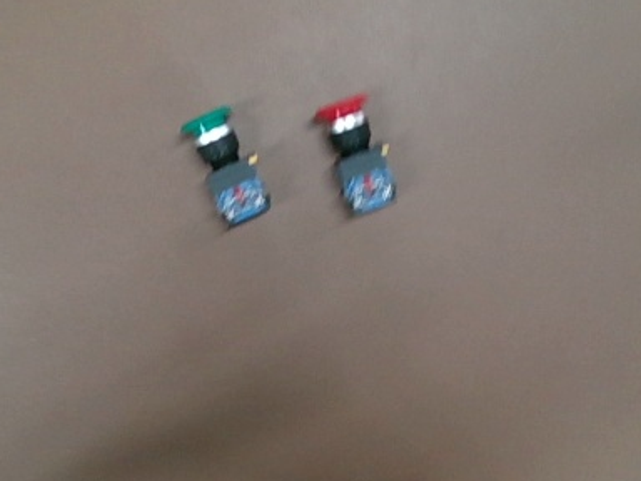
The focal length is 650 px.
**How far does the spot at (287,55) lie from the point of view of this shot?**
Around 46.8 cm.

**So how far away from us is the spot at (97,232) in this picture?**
Estimated at 47.8 cm.

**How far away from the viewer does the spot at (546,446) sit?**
Depth: 51.6 cm.

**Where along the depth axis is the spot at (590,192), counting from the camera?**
The depth is 49.1 cm.

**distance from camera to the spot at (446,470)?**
Close to 51.5 cm.

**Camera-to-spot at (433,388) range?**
50.5 cm from the camera.

